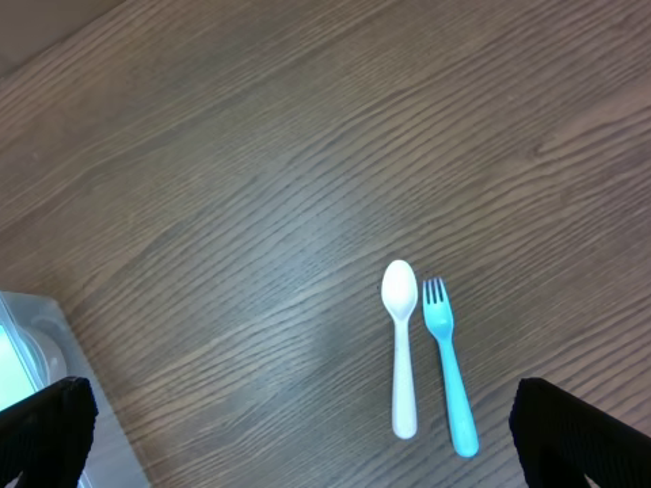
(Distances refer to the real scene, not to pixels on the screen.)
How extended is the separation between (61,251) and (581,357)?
514mm

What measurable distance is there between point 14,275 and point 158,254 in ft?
0.522

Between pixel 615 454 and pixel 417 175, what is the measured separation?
382mm

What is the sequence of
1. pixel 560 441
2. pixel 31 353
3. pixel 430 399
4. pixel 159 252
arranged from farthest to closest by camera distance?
pixel 159 252
pixel 430 399
pixel 31 353
pixel 560 441

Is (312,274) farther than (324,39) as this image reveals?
No

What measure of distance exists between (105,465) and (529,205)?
1.568 ft

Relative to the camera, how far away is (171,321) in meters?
0.427

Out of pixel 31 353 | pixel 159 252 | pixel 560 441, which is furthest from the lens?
pixel 159 252

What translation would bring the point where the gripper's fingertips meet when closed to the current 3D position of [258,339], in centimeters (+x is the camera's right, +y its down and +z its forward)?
(-5.9, 5.8, 32.7)

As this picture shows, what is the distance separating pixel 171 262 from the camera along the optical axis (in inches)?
17.09

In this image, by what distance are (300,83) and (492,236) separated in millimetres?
244

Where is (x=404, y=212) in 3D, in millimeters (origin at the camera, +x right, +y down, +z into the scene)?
(76, -31, 431)

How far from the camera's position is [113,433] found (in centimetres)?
41.5

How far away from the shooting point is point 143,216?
0.441 meters

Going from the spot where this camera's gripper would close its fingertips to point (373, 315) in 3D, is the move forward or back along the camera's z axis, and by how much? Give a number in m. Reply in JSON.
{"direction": "forward", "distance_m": 0.326}

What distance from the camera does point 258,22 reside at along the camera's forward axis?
0.462 meters

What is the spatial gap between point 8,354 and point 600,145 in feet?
1.980

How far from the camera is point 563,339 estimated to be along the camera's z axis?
0.411 meters

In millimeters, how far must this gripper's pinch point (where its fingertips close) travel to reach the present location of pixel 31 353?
332

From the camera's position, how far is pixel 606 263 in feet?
1.370

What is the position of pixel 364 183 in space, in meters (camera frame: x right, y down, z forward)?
(0.037, -0.059, 0.436)

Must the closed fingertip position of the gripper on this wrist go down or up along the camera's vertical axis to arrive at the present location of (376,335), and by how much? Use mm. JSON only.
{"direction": "down", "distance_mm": 51}

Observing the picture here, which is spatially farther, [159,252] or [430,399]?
[159,252]

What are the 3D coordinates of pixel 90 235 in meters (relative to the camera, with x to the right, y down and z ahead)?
(-0.245, -0.009, 0.441)

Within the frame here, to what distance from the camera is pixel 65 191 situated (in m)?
0.448

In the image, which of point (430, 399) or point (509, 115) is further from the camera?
point (509, 115)

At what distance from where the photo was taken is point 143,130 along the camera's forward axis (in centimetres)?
45.2
